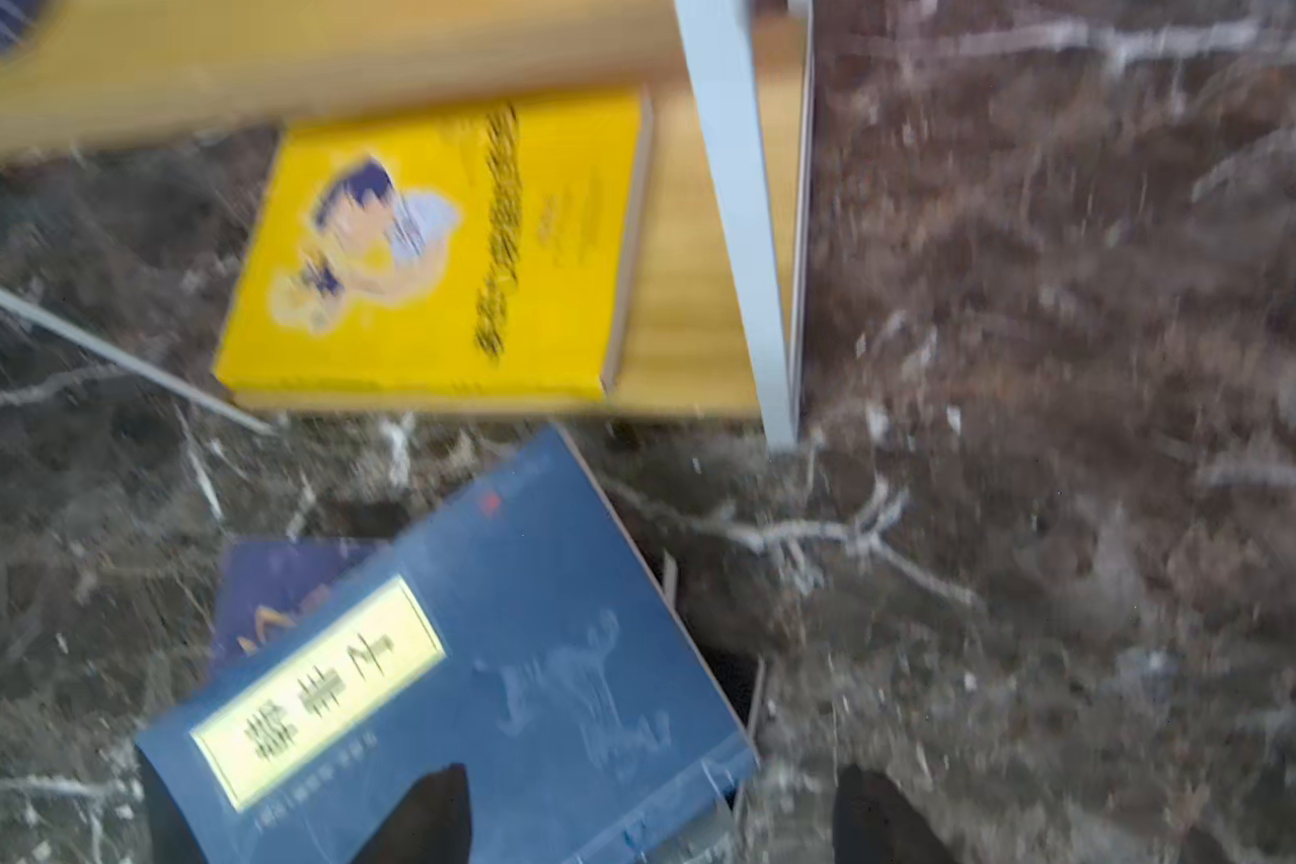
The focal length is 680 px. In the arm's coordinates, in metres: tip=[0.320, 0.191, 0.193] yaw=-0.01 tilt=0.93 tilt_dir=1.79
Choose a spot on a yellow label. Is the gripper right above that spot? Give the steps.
Yellow label: at (380, 648)
Spot straight below the gripper: (792, 775)
Offset right in the picture ≈ -0.139 m
Offset up in the picture ≈ 0.039 m
Picture right, in the arm's axes = (cos(yaw), sin(yaw)) = (cos(-0.01), sin(-0.01)) = (1.000, -0.010)
Picture up, in the arm's axes = (-sin(yaw), cos(yaw)) = (0.010, 1.000)
Move = offset right * picture right + offset up * picture up = -0.139 * (1.000, -0.010) + 0.039 * (0.010, 1.000) = (-0.139, 0.040) m
Goal = tip + move = (0.320, 0.191) + (-0.139, 0.040) = (0.181, 0.231) m
Distance to move = sqrt((-0.139)^2 + 0.040^2) = 0.145 m
Lined up (within 0.02 m)? 0.145 >= 0.02, so no
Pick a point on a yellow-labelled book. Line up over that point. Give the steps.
Yellow-labelled book: at (441, 252)
Spot straight below the gripper: (792, 775)
Offset right in the picture ≈ -0.140 m
Offset up in the picture ≈ 0.207 m
Picture right, in the arm's axes = (cos(yaw), sin(yaw)) = (cos(-0.01), sin(-0.01)) = (1.000, -0.010)
Picture up, in the arm's axes = (-sin(yaw), cos(yaw)) = (0.010, 1.000)
Move = offset right * picture right + offset up * picture up = -0.140 * (1.000, -0.010) + 0.207 * (0.010, 1.000) = (-0.138, 0.208) m
Goal = tip + move = (0.320, 0.191) + (-0.138, 0.208) = (0.182, 0.399) m
Distance to move = sqrt((-0.138)^2 + 0.208^2) = 0.250 m
Lined up before the move (within 0.02 m)? 0.250 >= 0.02, so no
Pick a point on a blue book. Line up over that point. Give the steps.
Blue book: at (494, 648)
Spot straight below the gripper: (792, 775)
Offset right in the picture ≈ -0.096 m
Offset up in the picture ≈ 0.038 m
Picture right, in the arm's axes = (cos(yaw), sin(yaw)) = (cos(-0.01), sin(-0.01)) = (1.000, -0.010)
Picture up, in the arm's axes = (-sin(yaw), cos(yaw)) = (0.010, 1.000)
Move = offset right * picture right + offset up * picture up = -0.096 * (1.000, -0.010) + 0.038 * (0.010, 1.000) = (-0.096, 0.039) m
Goal = tip + move = (0.320, 0.191) + (-0.096, 0.039) = (0.224, 0.230) m
Distance to move = sqrt((-0.096)^2 + 0.039^2) = 0.104 m
Lined up before the move (within 0.02 m)? 0.104 >= 0.02, so no
